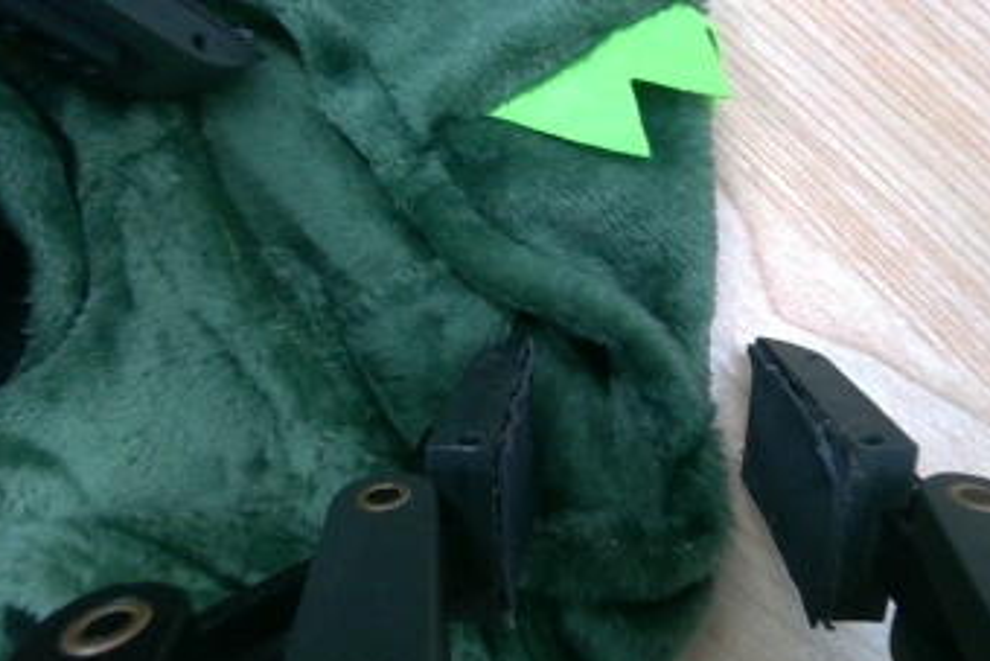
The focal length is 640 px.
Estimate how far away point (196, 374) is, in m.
0.094
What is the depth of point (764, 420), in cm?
8.9
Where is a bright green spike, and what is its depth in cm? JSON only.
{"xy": [580, 109], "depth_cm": 9.1}
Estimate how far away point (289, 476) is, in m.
0.090
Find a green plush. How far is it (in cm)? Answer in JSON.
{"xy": [301, 234], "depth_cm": 10.0}
